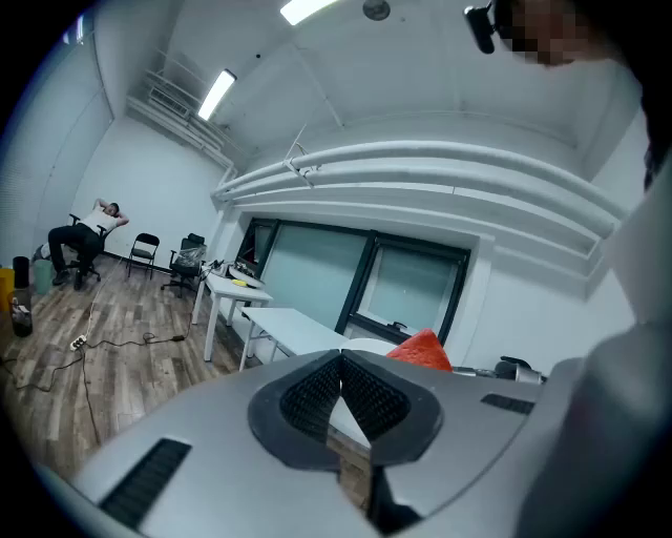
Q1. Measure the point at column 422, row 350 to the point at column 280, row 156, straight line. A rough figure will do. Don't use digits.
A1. three hundred three centimetres

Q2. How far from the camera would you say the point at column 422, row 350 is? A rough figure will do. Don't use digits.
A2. thirteen centimetres

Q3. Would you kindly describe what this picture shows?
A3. A wide-angle view from a gripper shows a white room with a wood-look floor, white tables by a window, pipes along the wall, a few chairs, and a person leaning back in a chair with their hands behind their head.

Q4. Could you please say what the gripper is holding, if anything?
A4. The gripper does not appear to be holding anything.

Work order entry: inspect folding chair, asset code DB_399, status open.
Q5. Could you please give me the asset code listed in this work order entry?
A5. DB_399

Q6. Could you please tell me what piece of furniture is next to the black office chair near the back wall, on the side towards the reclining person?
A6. A black folding chair is next to it.

